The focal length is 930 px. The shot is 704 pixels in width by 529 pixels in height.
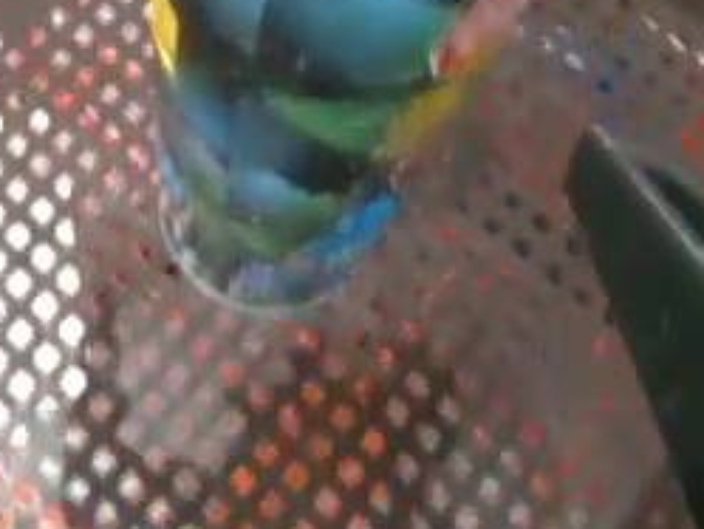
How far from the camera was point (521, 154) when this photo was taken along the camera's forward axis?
28.9 cm

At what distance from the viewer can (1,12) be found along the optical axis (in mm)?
276

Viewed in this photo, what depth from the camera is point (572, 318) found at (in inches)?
11.07

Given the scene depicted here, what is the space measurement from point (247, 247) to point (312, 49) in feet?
0.309

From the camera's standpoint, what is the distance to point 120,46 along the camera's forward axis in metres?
0.280

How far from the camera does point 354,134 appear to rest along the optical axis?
16.7cm

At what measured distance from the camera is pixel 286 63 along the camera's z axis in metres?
0.146

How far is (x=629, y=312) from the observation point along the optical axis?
0.124 m

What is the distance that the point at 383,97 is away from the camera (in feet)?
0.505

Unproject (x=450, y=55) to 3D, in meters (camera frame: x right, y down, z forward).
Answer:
(0.014, -0.032, 0.146)

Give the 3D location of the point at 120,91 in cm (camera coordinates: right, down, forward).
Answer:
(-7.0, -5.3, 27.7)

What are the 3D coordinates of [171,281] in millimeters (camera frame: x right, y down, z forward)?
(-52, 5, 267)

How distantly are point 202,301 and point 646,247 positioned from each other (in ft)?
0.544

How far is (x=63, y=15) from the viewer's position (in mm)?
279
